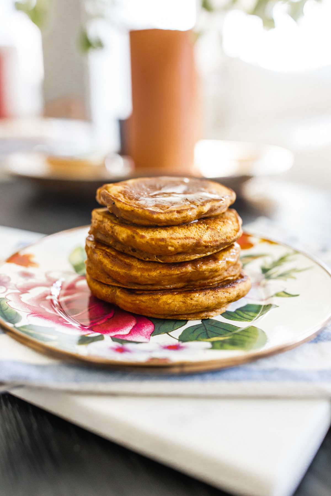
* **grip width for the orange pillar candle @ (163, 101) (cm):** 7.7
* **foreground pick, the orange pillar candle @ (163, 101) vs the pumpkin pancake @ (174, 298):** pumpkin pancake
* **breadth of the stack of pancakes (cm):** 8.8
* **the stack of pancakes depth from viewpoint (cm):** 32.1
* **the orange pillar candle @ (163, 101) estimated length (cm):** 17.0
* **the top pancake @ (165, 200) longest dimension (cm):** 7.9
